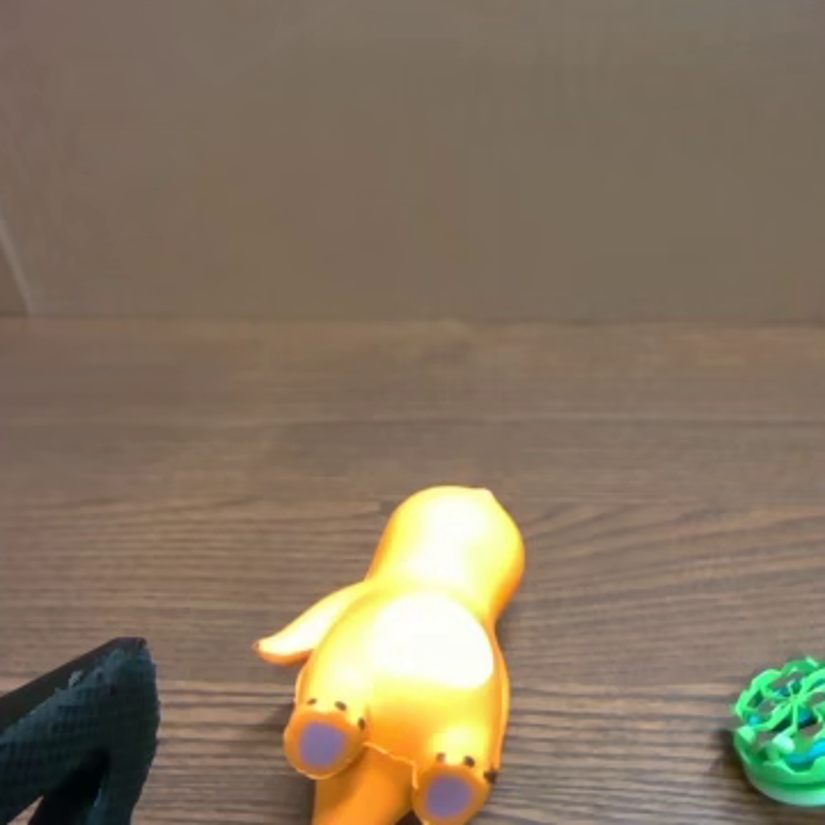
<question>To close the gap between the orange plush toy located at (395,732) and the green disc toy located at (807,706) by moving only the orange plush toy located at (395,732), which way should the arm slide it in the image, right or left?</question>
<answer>right</answer>
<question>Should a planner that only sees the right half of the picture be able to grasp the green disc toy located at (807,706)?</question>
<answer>yes</answer>
